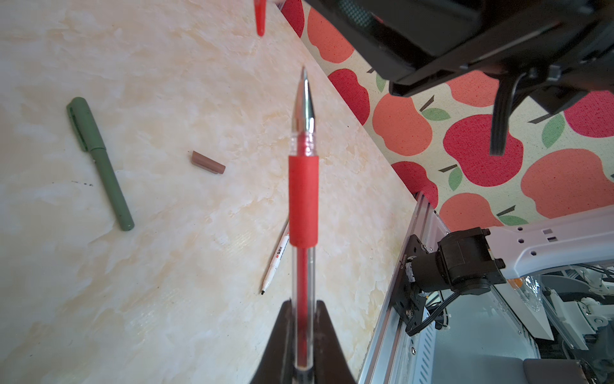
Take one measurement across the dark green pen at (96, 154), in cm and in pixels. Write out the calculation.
Physical size ~ 13.7 cm
Edge pixels: (73, 98), (127, 230)
Apparent size = sqrt((127 - 73)**2 + (230 - 98)**2) = 143 px
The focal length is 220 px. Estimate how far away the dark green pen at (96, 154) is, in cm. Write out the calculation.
Distance = focal length * physical size / apparent size = 220 * 13.7 / 143 = 21.1 cm
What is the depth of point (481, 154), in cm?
56.1
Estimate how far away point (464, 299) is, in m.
0.528
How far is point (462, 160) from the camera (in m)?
0.587
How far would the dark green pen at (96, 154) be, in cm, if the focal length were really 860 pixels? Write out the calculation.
Distance = focal length * physical size / apparent size = 860 * 13.7 / 143 = 82.4 cm
